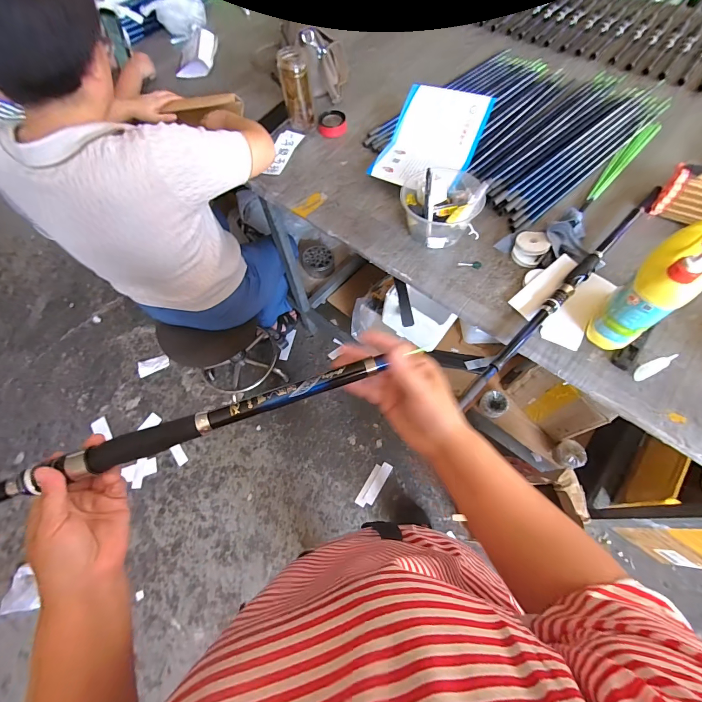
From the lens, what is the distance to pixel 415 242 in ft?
2.475

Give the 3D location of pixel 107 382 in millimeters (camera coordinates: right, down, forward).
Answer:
(-1098, 141, 1534)

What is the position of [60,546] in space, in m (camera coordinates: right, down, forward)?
(-0.243, 0.163, 0.285)

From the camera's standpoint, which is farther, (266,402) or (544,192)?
(544,192)

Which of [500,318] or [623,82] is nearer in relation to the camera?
[500,318]

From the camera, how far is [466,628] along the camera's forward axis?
202 mm

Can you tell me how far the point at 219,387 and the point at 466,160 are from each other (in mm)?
1273

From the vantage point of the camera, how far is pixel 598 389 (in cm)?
58.3

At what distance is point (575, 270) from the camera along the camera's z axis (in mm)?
671

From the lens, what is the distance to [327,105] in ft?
3.270

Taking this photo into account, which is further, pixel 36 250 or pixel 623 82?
pixel 36 250

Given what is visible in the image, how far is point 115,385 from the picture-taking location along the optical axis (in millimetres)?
1535

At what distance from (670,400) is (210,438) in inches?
56.63

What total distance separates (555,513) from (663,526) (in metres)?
0.756

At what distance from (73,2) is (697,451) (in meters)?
1.148

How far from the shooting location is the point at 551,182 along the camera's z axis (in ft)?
2.654

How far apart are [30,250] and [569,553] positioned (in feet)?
8.743

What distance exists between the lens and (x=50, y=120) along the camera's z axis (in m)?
0.559

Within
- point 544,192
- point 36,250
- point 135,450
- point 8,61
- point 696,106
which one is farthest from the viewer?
point 36,250

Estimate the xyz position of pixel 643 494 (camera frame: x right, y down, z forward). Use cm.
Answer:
(82.5, 40.6, 96.2)

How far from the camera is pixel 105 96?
60.0cm

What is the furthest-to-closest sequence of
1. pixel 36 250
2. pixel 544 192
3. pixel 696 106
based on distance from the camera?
pixel 36 250, pixel 696 106, pixel 544 192

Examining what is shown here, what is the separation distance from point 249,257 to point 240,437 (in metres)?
0.758
